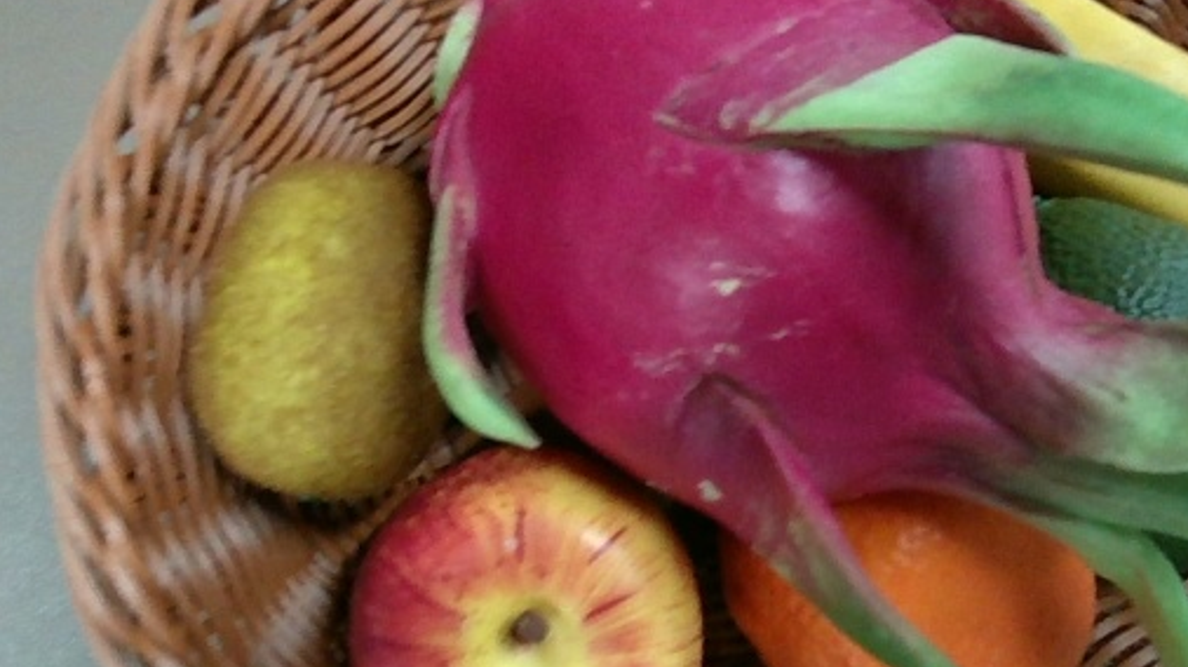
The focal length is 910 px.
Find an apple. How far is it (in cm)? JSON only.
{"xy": [527, 602], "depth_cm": 16.4}
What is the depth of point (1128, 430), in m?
0.129
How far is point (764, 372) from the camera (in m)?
0.133
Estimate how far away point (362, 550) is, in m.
0.216
